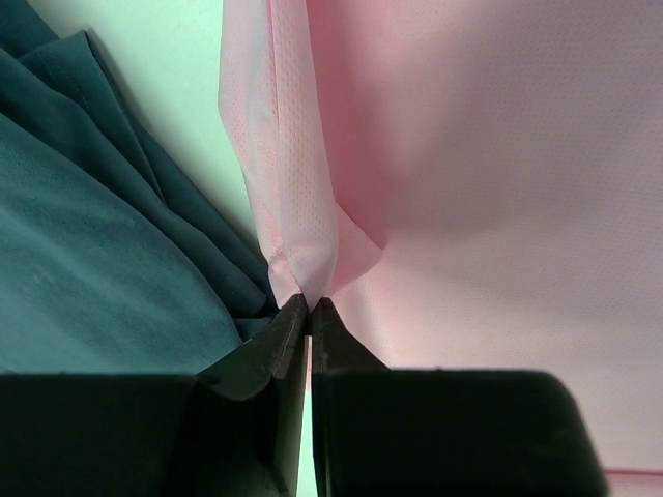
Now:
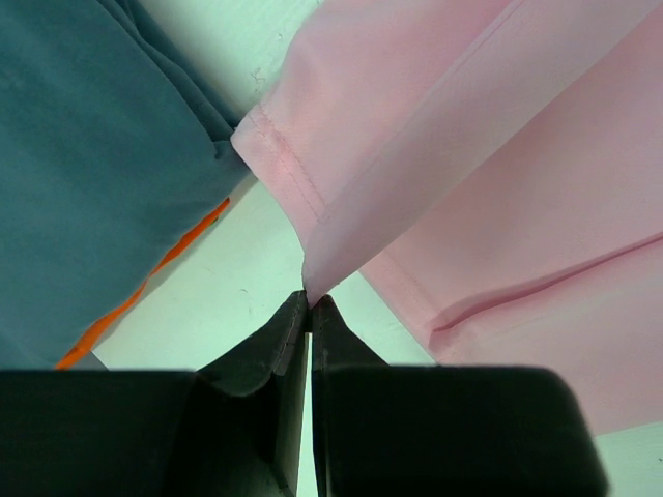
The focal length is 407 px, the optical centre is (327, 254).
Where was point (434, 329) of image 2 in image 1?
hidden
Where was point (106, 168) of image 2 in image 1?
[138, 350]
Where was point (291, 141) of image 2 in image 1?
hidden
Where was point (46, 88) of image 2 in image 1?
[74, 283]
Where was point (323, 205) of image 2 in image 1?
hidden
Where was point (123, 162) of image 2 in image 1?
[154, 346]
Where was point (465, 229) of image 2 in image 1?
hidden
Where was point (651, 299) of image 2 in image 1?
out of view
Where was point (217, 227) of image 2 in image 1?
hidden
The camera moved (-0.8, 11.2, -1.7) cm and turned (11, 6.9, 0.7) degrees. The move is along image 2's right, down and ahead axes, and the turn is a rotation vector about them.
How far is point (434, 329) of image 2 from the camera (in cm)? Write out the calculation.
Same point in image 1: hidden, so can't triangulate
Depth by eye ≈ 22.4 cm
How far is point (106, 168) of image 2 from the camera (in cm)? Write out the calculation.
Same point in image 1: (138, 350)
Lens distortion: small
Without the rotation = (138, 350) rotated by (-11, -6.9, -0.7) degrees = (60, 451)
Shift in y = 451 − 168 = 283 px
Pixels from centre = 451 − 254 = 197 px
Depth = (focal length × move down − pixels from centre × move ahead) / shift = (407 × 11.2 − 197 × (-1.7)) / 283 = (4558.4 − (-334.9)) / 283 = 4893.3 / 283 = 17.3 cm
